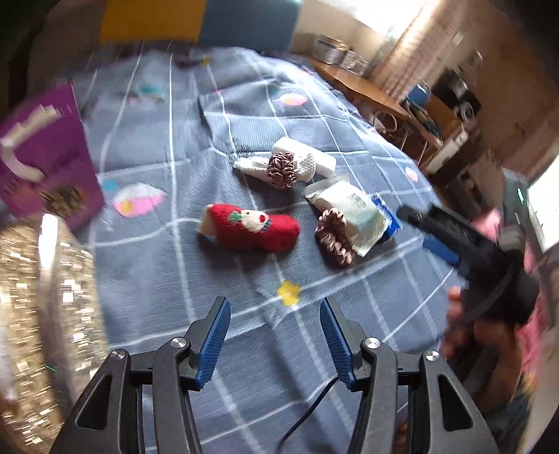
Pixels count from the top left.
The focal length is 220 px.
Prompt: Hey, could you tell me where the brown scrunchie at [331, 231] sits relative to the gripper camera? Give me x, y, z in cm, with the axes defined as x right, y up, z forward.
Response: 7.0, 1.6, 26.0

Prompt: What is the 3D position of the red knitted sock relative to the camera, given as x, y, z in cm with axes x right, y up, z forward?
Response: -3.3, 1.4, 20.4

